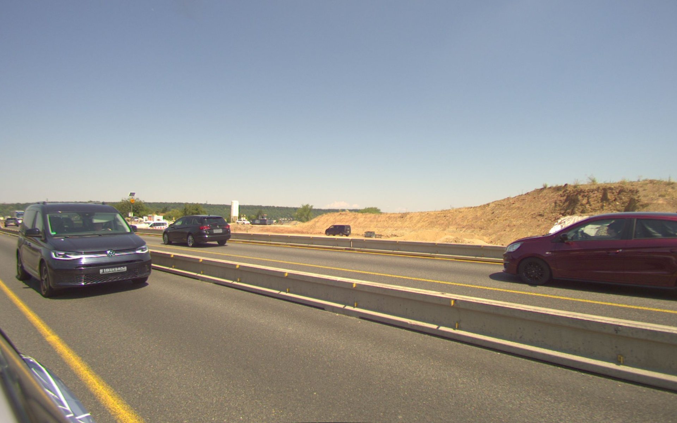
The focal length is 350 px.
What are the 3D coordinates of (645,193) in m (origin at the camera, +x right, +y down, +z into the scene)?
(27.19, -1.42, 30.67)

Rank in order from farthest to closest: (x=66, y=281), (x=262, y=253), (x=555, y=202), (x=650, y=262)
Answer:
1. (x=555, y=202)
2. (x=262, y=253)
3. (x=66, y=281)
4. (x=650, y=262)

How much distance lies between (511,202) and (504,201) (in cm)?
181

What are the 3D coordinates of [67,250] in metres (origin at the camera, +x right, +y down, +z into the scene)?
(-5.65, 0.82, 7.48)

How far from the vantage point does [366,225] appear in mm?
67959

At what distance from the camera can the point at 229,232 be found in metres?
16.1

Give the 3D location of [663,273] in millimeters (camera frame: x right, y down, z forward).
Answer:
(5528, 1021, 5891)

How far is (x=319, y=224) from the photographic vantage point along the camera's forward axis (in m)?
76.9

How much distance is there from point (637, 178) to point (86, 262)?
156 feet

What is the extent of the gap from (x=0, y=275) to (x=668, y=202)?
41.3m

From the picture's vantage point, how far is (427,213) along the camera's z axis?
60747 mm

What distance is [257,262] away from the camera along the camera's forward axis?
1103 centimetres

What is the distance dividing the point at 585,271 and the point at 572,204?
1405 inches

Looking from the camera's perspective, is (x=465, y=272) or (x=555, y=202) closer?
(x=465, y=272)

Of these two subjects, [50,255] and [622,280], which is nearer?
[622,280]

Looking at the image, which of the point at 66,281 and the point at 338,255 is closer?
the point at 66,281

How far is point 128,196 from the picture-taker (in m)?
32.9

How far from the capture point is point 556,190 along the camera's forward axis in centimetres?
4184

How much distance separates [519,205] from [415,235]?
1355cm

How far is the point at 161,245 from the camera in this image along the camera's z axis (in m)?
18.5

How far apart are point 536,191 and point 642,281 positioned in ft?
145

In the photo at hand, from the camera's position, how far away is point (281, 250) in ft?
49.0

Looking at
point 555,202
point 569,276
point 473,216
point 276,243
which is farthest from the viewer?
point 473,216
